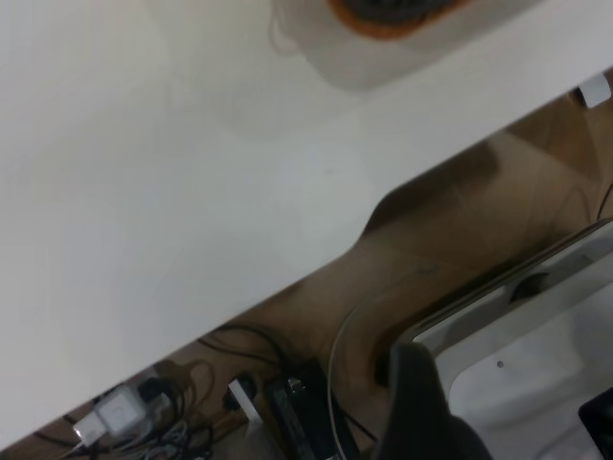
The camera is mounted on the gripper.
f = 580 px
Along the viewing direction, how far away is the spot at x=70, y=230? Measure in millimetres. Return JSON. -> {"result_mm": 451}
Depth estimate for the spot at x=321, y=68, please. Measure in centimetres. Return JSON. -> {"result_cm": 46.0}
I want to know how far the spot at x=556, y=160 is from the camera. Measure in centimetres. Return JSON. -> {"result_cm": 111.8}
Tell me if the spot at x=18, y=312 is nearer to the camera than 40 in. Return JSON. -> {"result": true}
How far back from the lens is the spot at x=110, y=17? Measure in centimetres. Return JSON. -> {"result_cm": 45.8}
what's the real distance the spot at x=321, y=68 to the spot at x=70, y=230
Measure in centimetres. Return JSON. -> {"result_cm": 23.0}
